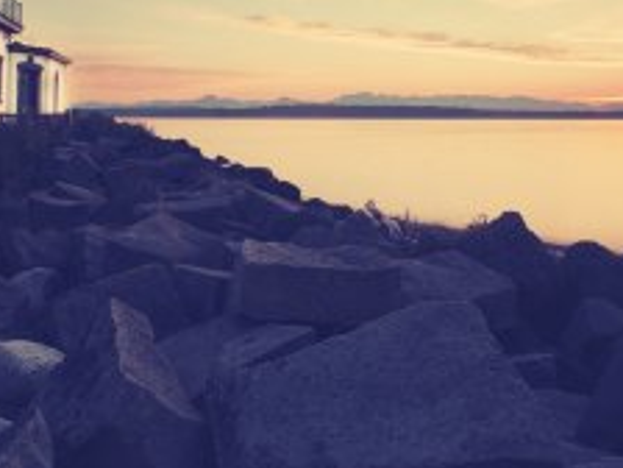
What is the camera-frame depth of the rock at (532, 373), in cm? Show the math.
Edge pixels: (512, 365), (558, 365)
Actual size across the view ≈ 25.4 cm
Size in the image = 558 - 512 = 46 px
Focal length ≈ 790 px
Distance from the camera = focal length · actual size / size in the image = 790 · 25.4 / 46 = 436.2 cm
